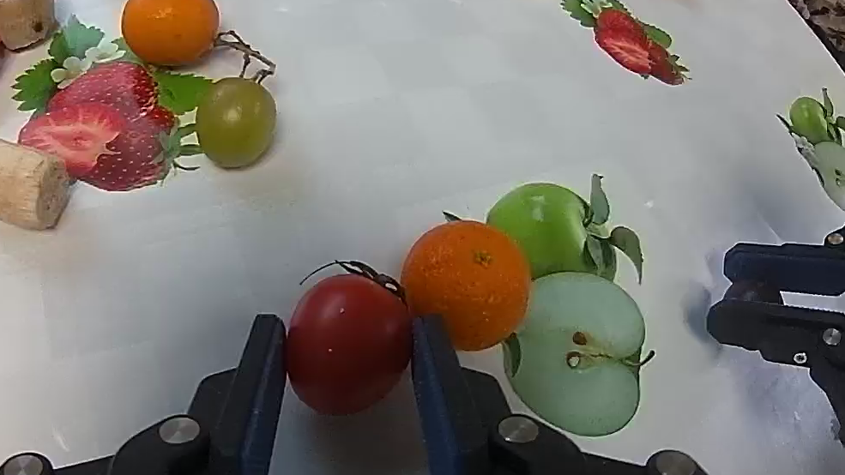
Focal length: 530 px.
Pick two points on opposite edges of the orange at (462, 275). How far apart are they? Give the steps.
Actual size ≈ 3.6 cm
Edge pixels: (417, 239), (520, 323)
Size in pixels = √((520 - 417)² + (323 - 239)²) = 133 px
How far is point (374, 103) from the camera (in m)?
0.197
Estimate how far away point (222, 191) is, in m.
0.165
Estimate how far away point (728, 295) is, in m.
0.154
